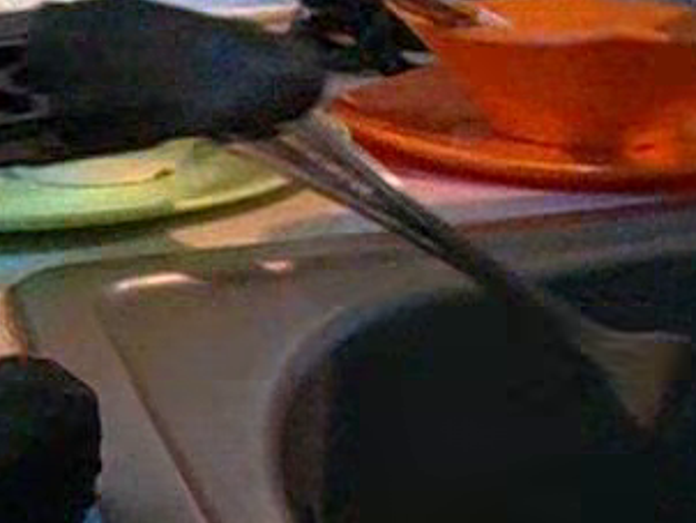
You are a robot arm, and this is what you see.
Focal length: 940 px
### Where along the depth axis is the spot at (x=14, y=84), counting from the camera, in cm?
about 17.4 cm

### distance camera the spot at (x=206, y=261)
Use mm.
about 279 mm

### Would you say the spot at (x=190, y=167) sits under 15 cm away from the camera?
nope

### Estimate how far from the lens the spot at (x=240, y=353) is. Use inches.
about 8.8 in

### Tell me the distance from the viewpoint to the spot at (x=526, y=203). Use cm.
about 36.7 cm

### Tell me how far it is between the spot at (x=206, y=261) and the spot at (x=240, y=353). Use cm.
about 6.3 cm

